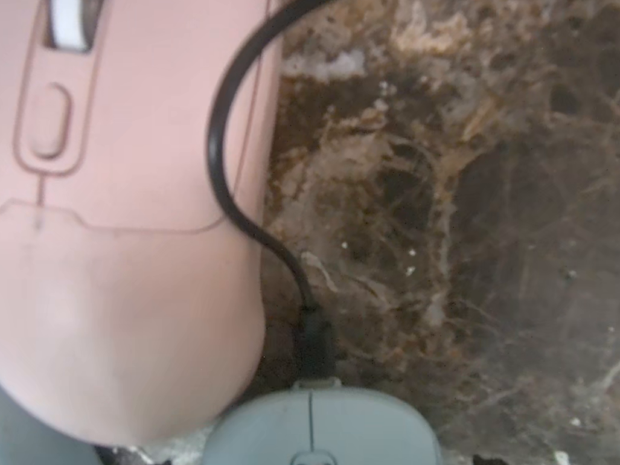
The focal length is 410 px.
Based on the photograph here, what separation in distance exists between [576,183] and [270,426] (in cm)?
8.5

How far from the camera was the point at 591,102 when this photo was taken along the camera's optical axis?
86 mm

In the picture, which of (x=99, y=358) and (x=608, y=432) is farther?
(x=608, y=432)

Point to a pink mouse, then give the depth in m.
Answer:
(104, 176), 0.061 m

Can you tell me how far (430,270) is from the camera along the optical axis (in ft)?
0.318

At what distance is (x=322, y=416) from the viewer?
87 mm

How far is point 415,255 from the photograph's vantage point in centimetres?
9.7

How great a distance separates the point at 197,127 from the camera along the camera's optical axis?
0.209 ft

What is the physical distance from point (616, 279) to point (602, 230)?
1.2 cm

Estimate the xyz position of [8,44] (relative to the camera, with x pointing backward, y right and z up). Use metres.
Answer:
(-0.064, -0.045, 0.026)

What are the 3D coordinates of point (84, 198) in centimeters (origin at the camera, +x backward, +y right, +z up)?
(-6.2, -3.4, 0.5)

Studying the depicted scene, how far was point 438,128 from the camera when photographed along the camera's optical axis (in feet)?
0.295

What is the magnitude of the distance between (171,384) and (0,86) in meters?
0.053

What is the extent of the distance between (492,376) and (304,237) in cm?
5.9

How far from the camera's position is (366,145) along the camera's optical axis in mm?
92

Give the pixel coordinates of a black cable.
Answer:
(236, 76)

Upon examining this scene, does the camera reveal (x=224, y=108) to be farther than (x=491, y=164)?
No

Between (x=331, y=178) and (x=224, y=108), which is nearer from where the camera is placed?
(x=224, y=108)

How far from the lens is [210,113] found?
6.4 centimetres
